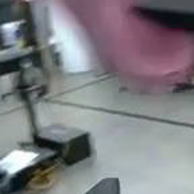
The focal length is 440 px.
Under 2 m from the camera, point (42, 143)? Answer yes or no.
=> no
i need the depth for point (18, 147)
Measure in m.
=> 3.63
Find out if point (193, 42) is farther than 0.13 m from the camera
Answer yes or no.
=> yes
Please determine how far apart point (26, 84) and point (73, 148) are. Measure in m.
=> 0.62
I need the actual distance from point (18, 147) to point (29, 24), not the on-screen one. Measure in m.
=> 1.01
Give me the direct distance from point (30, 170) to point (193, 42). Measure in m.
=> 3.18
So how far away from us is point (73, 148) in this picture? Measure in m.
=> 3.50
